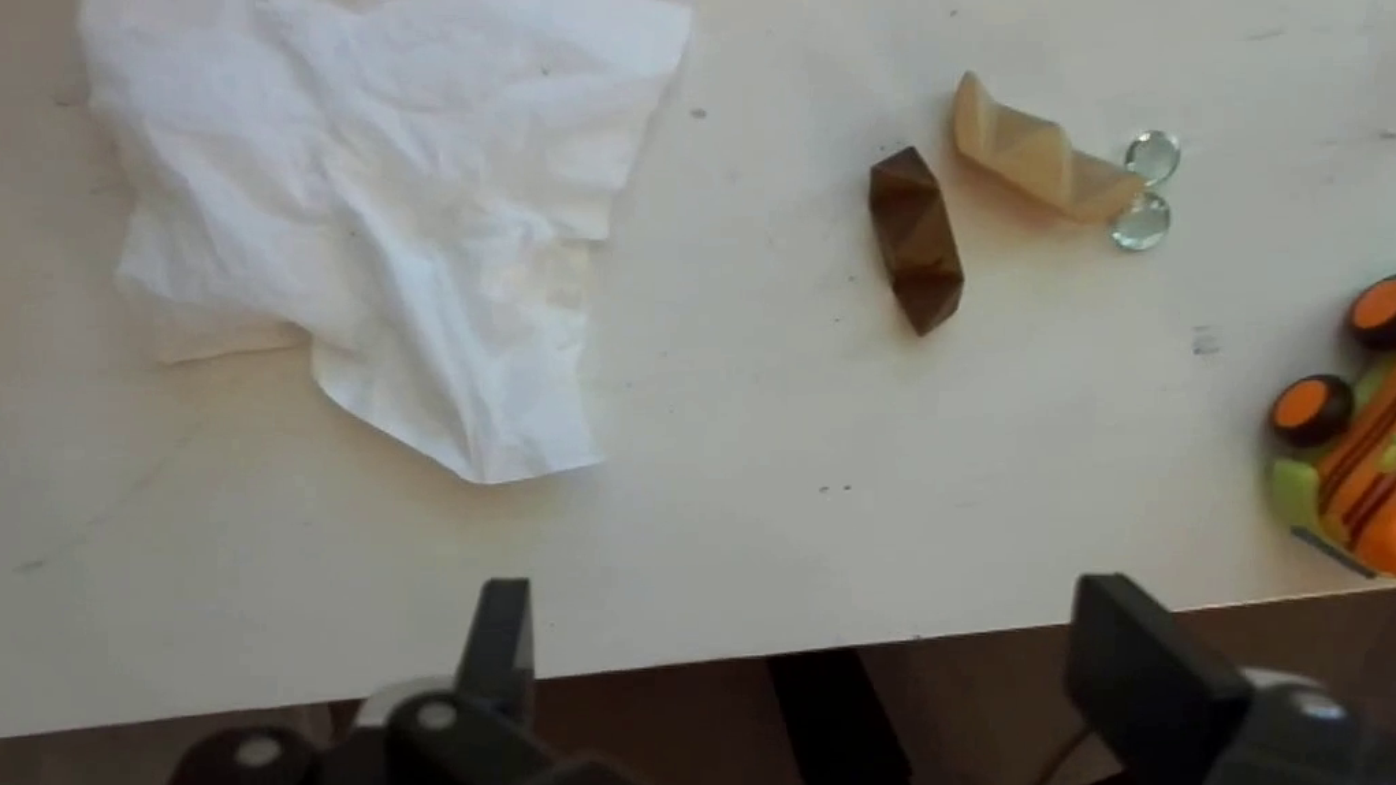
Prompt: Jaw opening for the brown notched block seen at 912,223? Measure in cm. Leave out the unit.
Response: 2.5

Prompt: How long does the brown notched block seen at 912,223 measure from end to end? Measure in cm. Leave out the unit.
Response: 6.2

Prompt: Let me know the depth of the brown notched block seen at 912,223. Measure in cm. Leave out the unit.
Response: 35.4

